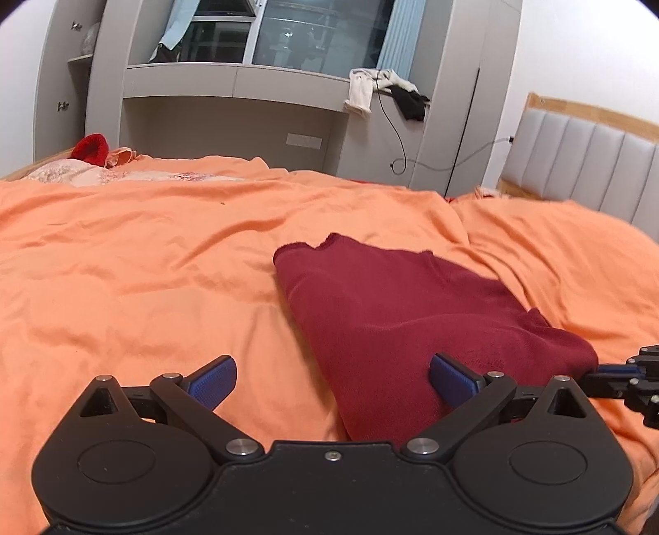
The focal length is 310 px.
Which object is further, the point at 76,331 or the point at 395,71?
the point at 395,71

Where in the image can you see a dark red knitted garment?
(396, 313)

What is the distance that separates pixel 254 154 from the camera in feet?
6.75

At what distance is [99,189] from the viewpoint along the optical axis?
41.0 centimetres

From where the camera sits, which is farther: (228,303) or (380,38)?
(380,38)

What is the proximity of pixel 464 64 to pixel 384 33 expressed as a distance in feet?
3.30

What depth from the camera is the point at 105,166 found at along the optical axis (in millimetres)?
892

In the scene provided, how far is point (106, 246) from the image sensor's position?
0.30 metres

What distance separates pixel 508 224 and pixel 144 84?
188.3 centimetres

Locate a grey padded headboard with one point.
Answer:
(585, 169)

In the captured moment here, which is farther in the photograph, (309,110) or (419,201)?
(309,110)

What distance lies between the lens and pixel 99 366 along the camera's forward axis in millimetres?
160

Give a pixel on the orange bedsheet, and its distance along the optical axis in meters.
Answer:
[144,268], 0.289 meters

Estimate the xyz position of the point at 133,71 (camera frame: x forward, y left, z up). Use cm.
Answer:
(116.0, 115.0, 121.7)

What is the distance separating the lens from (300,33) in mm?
1871

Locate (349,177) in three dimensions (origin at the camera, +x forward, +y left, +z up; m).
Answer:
(1.751, -0.089, 0.627)

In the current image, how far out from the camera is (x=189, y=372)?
0.617 ft

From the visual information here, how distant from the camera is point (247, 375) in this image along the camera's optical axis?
0.675 feet

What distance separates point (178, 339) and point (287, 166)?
2.15m

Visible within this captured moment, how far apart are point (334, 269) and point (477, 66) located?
2.05 metres
